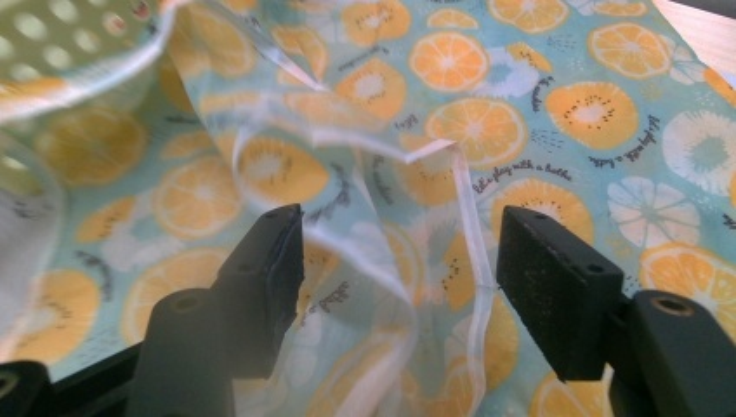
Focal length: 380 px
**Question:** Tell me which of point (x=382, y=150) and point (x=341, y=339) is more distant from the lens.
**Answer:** Point (x=382, y=150).

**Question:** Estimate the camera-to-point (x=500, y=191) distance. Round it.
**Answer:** Around 19 cm.

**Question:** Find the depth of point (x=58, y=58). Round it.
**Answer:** Around 17 cm.

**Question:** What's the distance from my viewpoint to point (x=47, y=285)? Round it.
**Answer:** Around 17 cm.

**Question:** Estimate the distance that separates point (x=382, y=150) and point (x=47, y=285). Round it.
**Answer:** Around 16 cm.

